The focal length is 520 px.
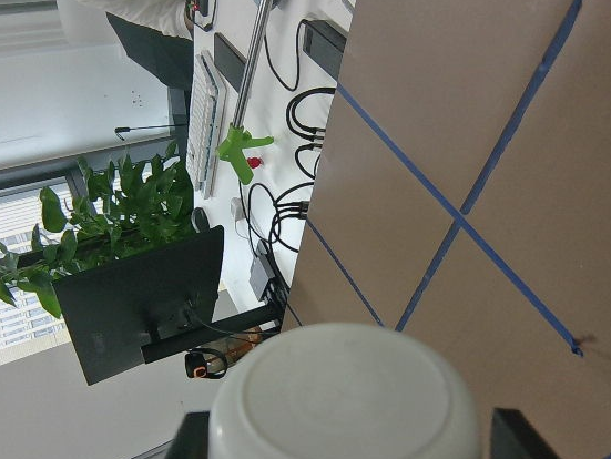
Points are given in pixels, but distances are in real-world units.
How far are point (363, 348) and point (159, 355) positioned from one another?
1.05 m

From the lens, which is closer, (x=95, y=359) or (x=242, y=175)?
(x=242, y=175)

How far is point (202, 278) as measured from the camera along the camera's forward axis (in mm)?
1077

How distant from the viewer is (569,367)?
1.449 feet

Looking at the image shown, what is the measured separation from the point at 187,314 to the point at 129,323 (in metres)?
0.14

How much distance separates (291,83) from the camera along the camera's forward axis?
890 millimetres

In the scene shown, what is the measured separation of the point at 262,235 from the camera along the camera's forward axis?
3.940 feet

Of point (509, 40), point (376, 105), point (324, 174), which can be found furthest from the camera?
point (324, 174)

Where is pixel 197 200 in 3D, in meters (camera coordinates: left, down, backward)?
(0.340, -0.093, -1.638)

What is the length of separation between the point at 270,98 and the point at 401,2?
1.649 ft

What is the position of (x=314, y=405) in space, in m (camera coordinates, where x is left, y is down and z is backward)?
(-0.002, 0.037, -0.108)

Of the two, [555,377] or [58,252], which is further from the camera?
[58,252]

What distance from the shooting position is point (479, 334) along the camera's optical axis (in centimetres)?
53.2

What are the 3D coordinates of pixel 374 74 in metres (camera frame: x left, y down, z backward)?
(-0.075, -0.169, -0.567)

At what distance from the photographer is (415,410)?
0.10 meters

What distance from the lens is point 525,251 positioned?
0.45 meters

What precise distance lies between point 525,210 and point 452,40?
162 millimetres

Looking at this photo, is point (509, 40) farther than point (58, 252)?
No

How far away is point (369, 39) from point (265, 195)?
60.7 cm

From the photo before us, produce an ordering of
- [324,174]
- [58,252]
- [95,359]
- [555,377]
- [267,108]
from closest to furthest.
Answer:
[555,377] < [324,174] < [267,108] < [95,359] < [58,252]

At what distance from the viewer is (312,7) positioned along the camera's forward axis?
0.77 meters

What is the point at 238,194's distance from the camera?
1.27 metres

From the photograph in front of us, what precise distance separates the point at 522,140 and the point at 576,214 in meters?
0.07
